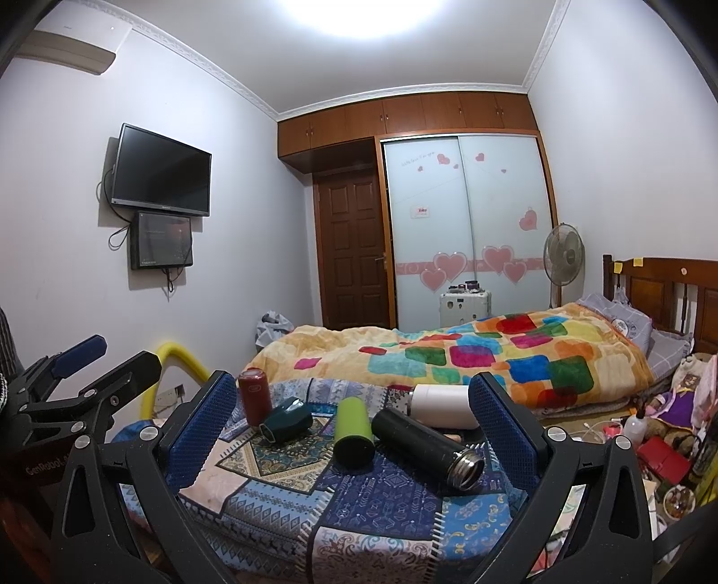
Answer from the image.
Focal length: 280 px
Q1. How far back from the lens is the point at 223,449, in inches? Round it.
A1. 17 inches

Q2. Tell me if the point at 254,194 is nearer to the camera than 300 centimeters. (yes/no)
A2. yes

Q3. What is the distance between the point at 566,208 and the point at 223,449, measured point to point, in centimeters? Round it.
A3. 252 centimeters

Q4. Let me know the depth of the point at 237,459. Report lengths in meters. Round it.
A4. 0.40 meters

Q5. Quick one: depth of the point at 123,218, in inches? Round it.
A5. 39 inches

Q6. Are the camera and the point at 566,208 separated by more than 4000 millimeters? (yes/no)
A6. no

